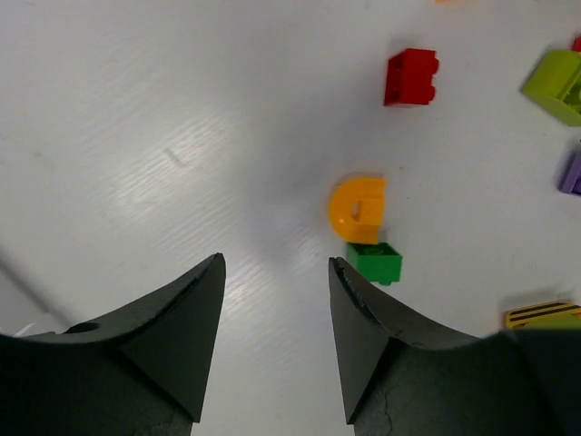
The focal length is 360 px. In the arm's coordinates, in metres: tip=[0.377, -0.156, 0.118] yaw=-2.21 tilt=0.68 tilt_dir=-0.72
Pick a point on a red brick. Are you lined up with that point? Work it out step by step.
Red brick: pixel (410, 77)
Where the gripper would land if lowered straight down: (272, 213)
Gap right in the picture ≈ 0.083 m
Gap up in the picture ≈ 0.089 m
Picture right, in the arm's axes = (cos(yaw), sin(yaw)) = (cos(-2.21), sin(-2.21)) = (-0.597, -0.803)
Picture up, in the arm's axes = (-sin(yaw), cos(yaw)) = (0.803, -0.597)
Move = gap right * picture right + gap up * picture up = 0.083 * (-0.597, -0.803) + 0.089 * (0.803, -0.597) = (0.022, -0.120) m
New position = tip + move = (0.377, -0.156) + (0.022, -0.120) = (0.399, -0.276) m
Length of the move = sqrt(0.022^2 + (-0.120)^2) = 0.122 m
Lined up (within 0.02 m)? 0.122 >= 0.02, so no
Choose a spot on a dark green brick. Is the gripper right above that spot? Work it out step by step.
Dark green brick: pixel (373, 262)
Where the gripper would land if lowered straight down: (272, 213)
Gap right in the picture ≈ 0.068 m
Gap up in the picture ≈ -0.028 m
Picture right, in the arm's axes = (cos(yaw), sin(yaw)) = (cos(-2.21), sin(-2.21)) = (-0.597, -0.803)
Picture up, in the arm's axes = (-sin(yaw), cos(yaw)) = (0.803, -0.597)
Move = gap right * picture right + gap up * picture up = 0.068 * (-0.597, -0.803) + (-0.028) * (0.803, -0.597) = (-0.063, -0.038) m
New position = tip + move = (0.377, -0.156) + (-0.063, -0.038) = (0.314, -0.194) m
Length of the move = sqrt((-0.063)^2 + (-0.038)^2) = 0.074 m
Lined up (within 0.02 m)? 0.074 >= 0.02, so no
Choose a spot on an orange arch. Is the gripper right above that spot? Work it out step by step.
Orange arch: pixel (357, 207)
Where the gripper would land if lowered straight down: (272, 213)
Gap right in the picture ≈ 0.061 m
Gap up in the picture ≈ 0.005 m
Picture right, in the arm's axes = (cos(yaw), sin(yaw)) = (cos(-2.21), sin(-2.21)) = (-0.597, -0.803)
Picture up, in the arm's axes = (-sin(yaw), cos(yaw)) = (0.803, -0.597)
Move = gap right * picture right + gap up * picture up = 0.061 * (-0.597, -0.803) + 0.005 * (0.803, -0.597) = (-0.032, -0.052) m
New position = tip + move = (0.377, -0.156) + (-0.032, -0.052) = (0.345, -0.208) m
Length of the move = sqrt((-0.032)^2 + (-0.052)^2) = 0.061 m
Lined up (within 0.02 m)? 0.061 >= 0.02, so no
